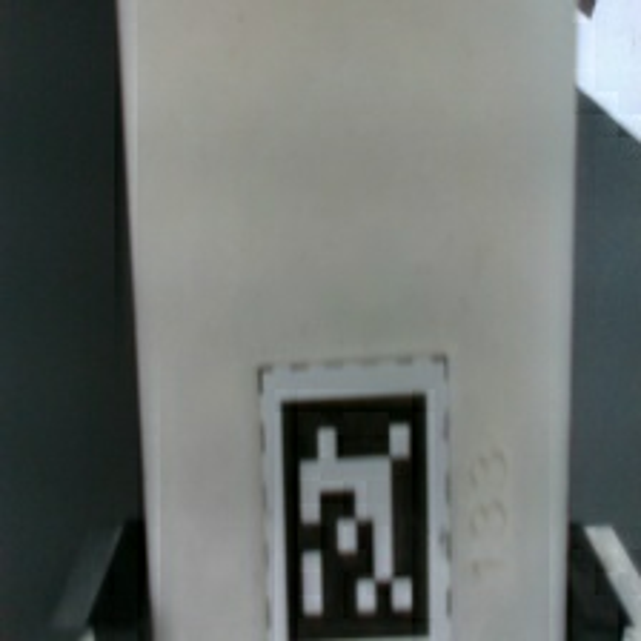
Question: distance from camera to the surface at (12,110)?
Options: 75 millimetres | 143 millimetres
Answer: 143 millimetres

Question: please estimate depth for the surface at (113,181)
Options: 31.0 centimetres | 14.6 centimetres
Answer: 14.6 centimetres

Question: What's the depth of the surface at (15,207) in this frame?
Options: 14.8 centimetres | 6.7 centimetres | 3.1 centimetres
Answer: 14.8 centimetres

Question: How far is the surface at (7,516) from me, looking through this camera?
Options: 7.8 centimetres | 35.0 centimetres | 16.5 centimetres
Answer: 16.5 centimetres

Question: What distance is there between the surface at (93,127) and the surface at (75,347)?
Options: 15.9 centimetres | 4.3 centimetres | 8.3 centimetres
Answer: 4.3 centimetres

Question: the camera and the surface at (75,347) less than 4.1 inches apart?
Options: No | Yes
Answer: No

